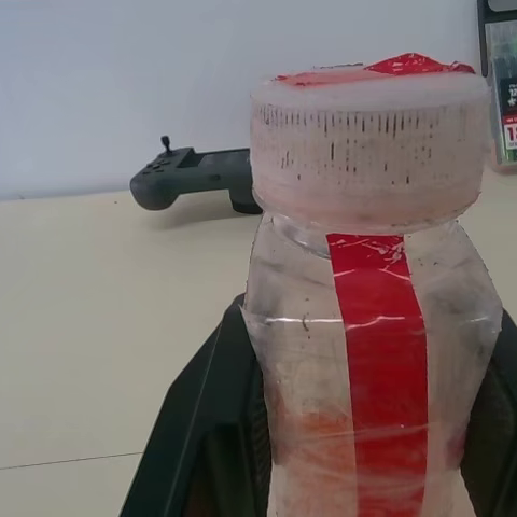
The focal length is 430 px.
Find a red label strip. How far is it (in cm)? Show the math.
Position in the image: (379, 306)
Endpoints: (350, 377), (426, 369)
Size in the image = sqrt((426 - 350)^2 + (377 - 369)^2) = 76 px
Physical size ≈ 1.1 cm
Depth = focal length * physical size / size in the image = 430 * 1.1 / 76 = 6.2 cm
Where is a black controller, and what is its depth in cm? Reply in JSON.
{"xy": [181, 171], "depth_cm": 37.0}
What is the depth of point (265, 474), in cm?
7.0
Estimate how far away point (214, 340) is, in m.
0.071
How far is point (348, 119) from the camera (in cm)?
5.6
